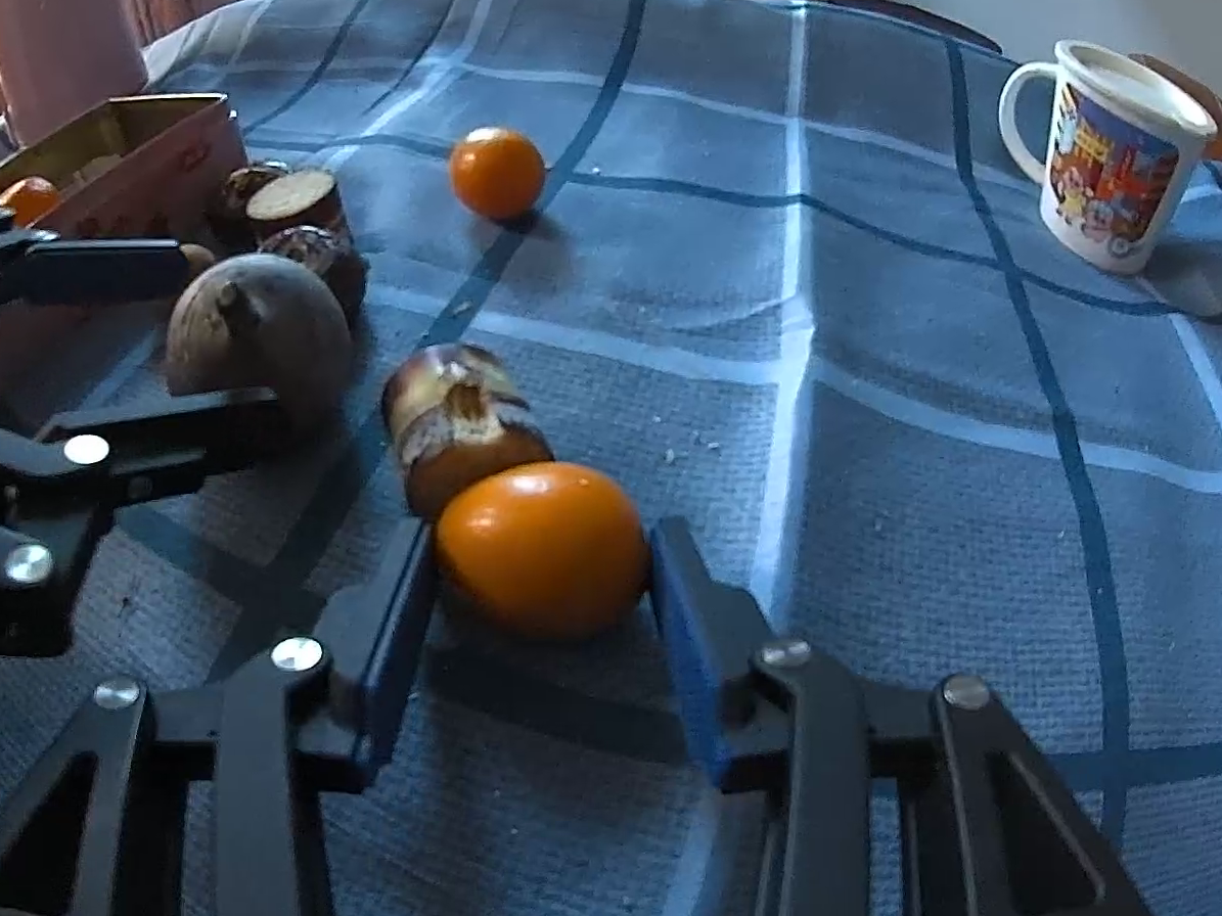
Question: From this photo, how wide is the orange near (x=541, y=545)? Give it in millimetres.
Answer: 35 millimeters

Question: Not the pixel distance, the real one: how far is the pink kettle near (x=86, y=65) from the orange near (x=541, y=545)? Give it in millimetres.
Answer: 524 millimeters

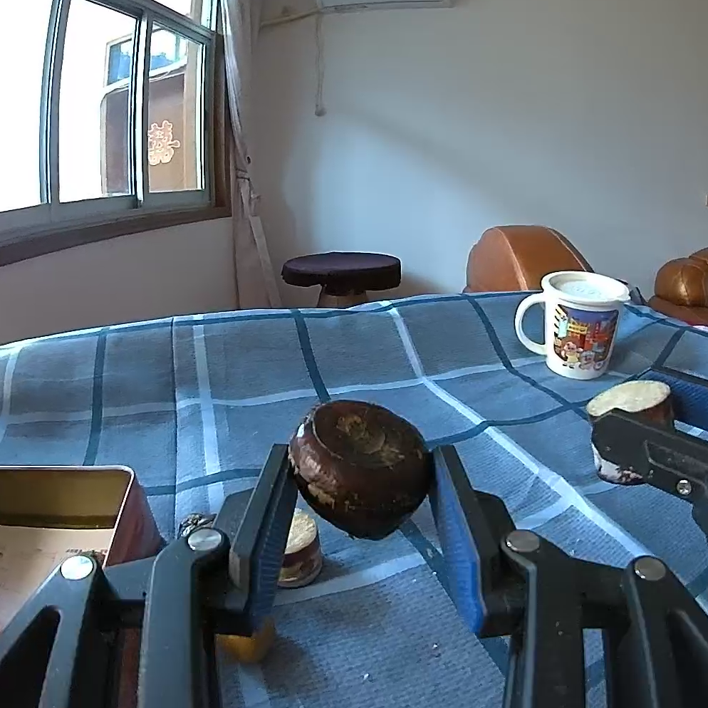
Question: From this photo, how wide is the round dark brown fruit near (x=360, y=464)? Give it in millimetres.
Answer: 36 millimeters

Question: Not the pixel distance, the real one: how far is the blue checked cloth near (x=376, y=683) from the round dark brown fruit near (x=360, y=464)? Give it in millimetres.
Answer: 116 millimeters

